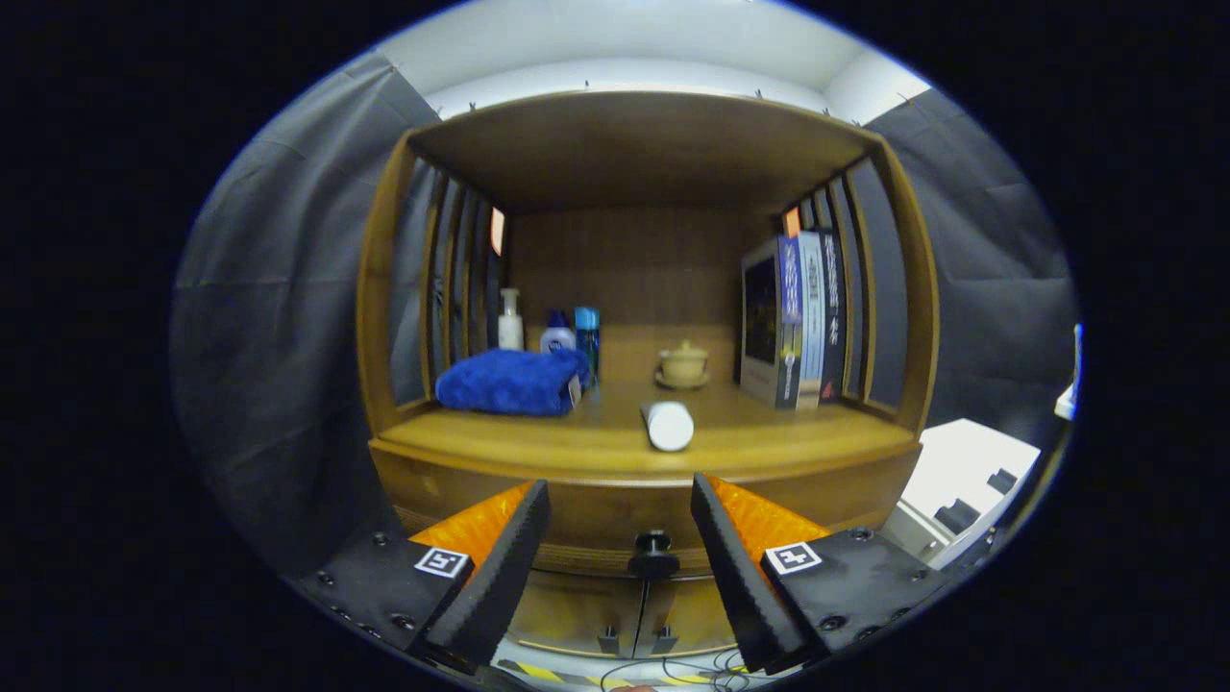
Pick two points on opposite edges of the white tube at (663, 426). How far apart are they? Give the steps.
Real size ≈ 4.4 cm
Edge pixels: (646, 431), (693, 420)
Size in pixels = √((693 - 646)² + (431 - 420)²) = 48 px
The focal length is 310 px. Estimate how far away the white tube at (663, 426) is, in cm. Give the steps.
Distance = focal length × real size / size in pixels = 310 × 4.4 / 48 = 28.4 cm
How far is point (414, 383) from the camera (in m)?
0.362
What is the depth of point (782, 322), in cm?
37.0
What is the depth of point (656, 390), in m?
0.505
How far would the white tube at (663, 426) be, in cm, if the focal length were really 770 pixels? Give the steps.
Distance = focal length × real size / size in pixels = 770 × 4.4 / 48 = 70.6 cm
